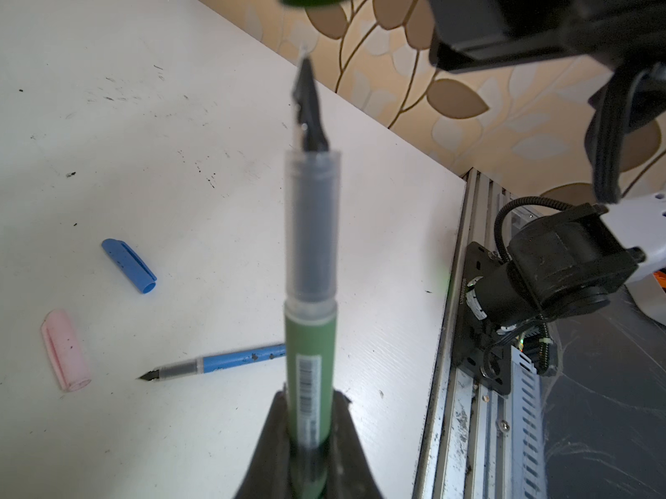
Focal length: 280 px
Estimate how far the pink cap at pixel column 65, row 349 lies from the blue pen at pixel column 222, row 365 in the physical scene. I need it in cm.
About 11 centimetres
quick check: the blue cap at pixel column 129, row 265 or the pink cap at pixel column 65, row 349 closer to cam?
The pink cap
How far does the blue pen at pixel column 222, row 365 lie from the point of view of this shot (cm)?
About 22 centimetres
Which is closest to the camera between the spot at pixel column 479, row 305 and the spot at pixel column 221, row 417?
The spot at pixel column 221, row 417
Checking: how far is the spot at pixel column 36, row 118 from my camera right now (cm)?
About 27 centimetres
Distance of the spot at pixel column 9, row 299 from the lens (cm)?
About 19 centimetres
